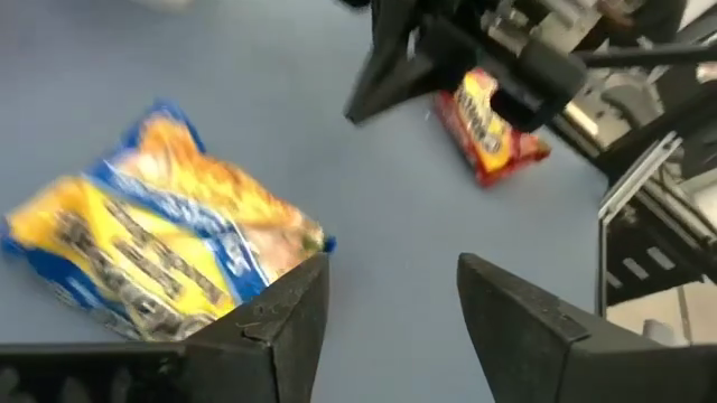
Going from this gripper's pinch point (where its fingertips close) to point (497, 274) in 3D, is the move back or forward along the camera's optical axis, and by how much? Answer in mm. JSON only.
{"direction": "back", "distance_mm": 20}

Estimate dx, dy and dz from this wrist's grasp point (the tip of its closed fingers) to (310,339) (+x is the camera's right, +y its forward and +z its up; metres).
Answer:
(-0.022, -0.027, -0.012)

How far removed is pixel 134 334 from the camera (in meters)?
0.166

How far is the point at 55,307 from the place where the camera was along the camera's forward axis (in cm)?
16.4

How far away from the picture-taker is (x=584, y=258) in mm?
427

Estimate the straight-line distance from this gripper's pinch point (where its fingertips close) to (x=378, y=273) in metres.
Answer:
0.158

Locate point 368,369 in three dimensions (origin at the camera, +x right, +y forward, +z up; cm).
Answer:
(0.4, 22.1, -10.1)

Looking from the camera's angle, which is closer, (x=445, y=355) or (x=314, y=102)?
(x=445, y=355)

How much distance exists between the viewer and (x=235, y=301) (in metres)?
0.172

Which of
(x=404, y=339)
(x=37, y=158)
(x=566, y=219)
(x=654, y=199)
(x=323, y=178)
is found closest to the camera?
(x=37, y=158)

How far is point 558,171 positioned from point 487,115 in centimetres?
19.3

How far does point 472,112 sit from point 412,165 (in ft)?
0.326

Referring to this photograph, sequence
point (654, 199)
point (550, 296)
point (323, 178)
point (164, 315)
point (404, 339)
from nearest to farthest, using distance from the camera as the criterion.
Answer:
1. point (550, 296)
2. point (164, 315)
3. point (404, 339)
4. point (323, 178)
5. point (654, 199)

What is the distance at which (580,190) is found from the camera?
520 millimetres

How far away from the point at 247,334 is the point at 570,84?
8.11 inches

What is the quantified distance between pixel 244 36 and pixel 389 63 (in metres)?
0.185

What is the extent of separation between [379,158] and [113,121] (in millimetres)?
204

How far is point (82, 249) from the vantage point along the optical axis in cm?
15.7

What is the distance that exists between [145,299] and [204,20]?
0.859ft

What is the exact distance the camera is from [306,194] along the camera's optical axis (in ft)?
0.887

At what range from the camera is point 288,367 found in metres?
0.067

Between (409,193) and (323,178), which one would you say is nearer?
(323,178)

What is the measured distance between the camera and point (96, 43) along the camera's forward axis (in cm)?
24.9

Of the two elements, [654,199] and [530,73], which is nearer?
[530,73]

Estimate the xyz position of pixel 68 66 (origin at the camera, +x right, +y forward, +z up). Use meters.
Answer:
(-0.187, 0.229, 0.089)

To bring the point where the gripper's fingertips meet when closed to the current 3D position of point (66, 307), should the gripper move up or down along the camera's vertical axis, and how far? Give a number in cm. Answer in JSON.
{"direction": "down", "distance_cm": 2.8}

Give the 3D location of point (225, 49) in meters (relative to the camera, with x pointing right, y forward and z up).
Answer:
(-0.117, 0.310, 0.134)
